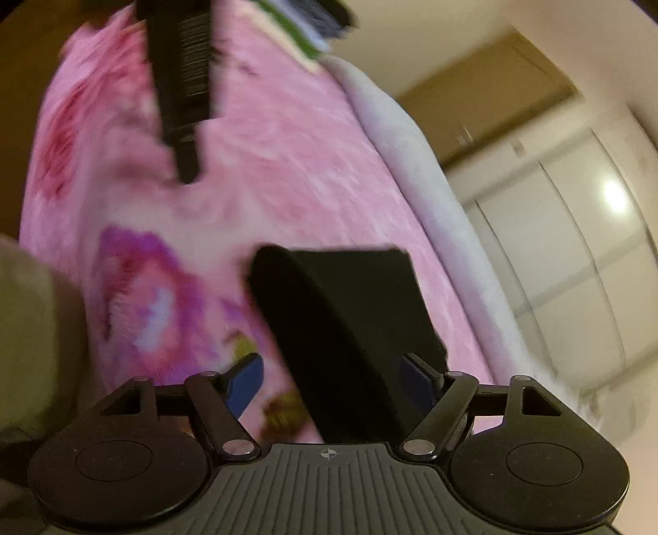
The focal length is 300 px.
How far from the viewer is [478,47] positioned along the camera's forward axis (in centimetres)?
183.8

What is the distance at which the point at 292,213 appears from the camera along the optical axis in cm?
28.5

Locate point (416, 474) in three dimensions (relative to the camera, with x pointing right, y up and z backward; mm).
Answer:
(17, -36, -49)

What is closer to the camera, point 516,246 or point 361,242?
point 361,242

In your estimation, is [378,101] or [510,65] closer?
[378,101]

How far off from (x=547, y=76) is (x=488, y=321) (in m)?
2.336

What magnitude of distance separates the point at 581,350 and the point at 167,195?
8.221ft

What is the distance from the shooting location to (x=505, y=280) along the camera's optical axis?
1.981 meters

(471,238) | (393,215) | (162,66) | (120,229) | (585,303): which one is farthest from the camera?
(585,303)

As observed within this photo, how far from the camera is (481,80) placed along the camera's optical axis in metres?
1.892

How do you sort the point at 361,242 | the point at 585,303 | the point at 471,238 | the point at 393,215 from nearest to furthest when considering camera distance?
1. the point at 361,242
2. the point at 393,215
3. the point at 471,238
4. the point at 585,303

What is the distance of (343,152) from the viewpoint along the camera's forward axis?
0.600 m

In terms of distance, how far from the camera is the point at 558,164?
170.6cm

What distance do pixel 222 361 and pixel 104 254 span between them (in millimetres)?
82

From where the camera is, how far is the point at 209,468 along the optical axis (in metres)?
0.051

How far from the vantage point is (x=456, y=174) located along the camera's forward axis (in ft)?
7.098

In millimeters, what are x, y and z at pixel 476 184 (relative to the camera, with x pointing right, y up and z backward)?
(1150, 761, -2083)

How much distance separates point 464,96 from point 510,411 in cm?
269.8

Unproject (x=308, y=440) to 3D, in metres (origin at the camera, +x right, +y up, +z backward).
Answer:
(-0.010, -0.089, -0.163)

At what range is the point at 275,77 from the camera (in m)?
0.467

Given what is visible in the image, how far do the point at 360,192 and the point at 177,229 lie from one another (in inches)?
16.59

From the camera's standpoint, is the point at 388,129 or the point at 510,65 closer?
the point at 388,129

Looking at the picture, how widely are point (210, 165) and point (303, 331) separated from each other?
0.143m
